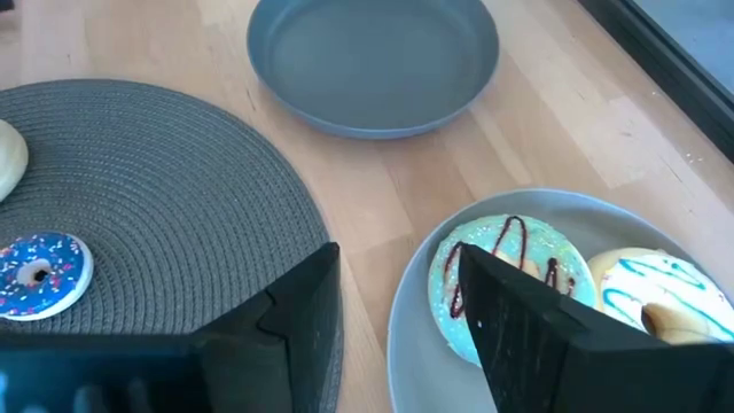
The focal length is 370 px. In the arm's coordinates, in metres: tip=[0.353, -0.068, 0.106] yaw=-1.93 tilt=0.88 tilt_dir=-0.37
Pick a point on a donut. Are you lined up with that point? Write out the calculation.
Donut: at (47, 264)
Where the gripper would land if lowered vertically: (387, 332)
Error right in the image ~ -0.184 m
Error up in the image ~ 0.036 m
Image right, in the arm's axes = (cos(yaw), sin(yaw)) = (cos(-1.93), sin(-1.93)) = (-0.352, -0.936)
Image up, in the arm's axes = (-sin(yaw), cos(yaw)) = (0.936, -0.352)
Move = error right * image right + error up * image up = -0.184 * (-0.352, -0.936) + 0.036 * (0.936, -0.352) = (0.098, 0.160) m
Target = tip + move = (0.353, -0.068) + (0.098, 0.160) = (0.451, 0.092) m
Length of the move = sqrt(0.098**2 + 0.160**2) = 0.188 m
Lined up (within 0.02 m)? 0.188 >= 0.02, so no
